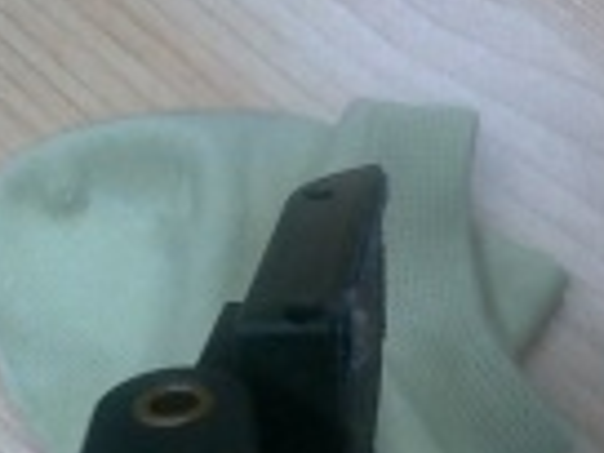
### What distance is point 326,326 from the camera at in millimeters? Answer in JSON.
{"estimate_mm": 76}

### From the camera's point of view, how much farther is point 42,11 than point 384,437 in millimeters? Answer in JSON.
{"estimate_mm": 56}

### Work out which of point 95,282 and point 326,290 is closer to the camera. Answer in JSON.
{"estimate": "point 326,290"}

### So how far is point 566,224 from point 42,11 in millimeters? Answer in JSON.
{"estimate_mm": 111}

### In this photo, does point 19,175 lie less than 100 mm from the point the shot was taken from? Answer in JSON.
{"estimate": false}

### Let me know the depth of point 566,224. Use millimeters. Answer in JSON.
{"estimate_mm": 169}

